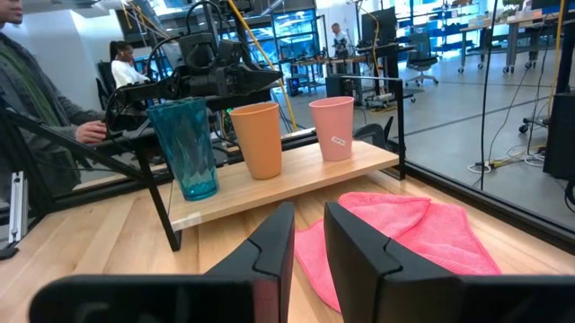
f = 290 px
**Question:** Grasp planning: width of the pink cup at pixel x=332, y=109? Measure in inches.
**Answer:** 2.6 in

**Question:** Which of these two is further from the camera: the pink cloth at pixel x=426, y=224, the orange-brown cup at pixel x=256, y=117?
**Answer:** The orange-brown cup

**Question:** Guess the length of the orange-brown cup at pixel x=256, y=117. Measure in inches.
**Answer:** 5.4 in

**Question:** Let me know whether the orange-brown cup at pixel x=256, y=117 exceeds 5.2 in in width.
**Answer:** Nope

